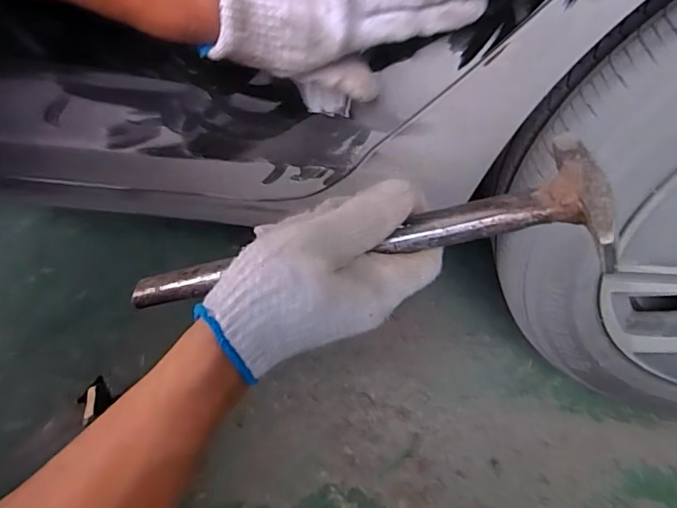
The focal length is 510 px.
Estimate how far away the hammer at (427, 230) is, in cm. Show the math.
Opposite edges: (133, 288), (616, 248)
Physical size across the view: about 28.3 cm
Size in pixels = sqrt((616 - 133)^2 + (288 - 248)^2) = 485 px
Distance = focal length * physical size / size in pixels = 510 * 28.3 / 485 = 29.8 cm
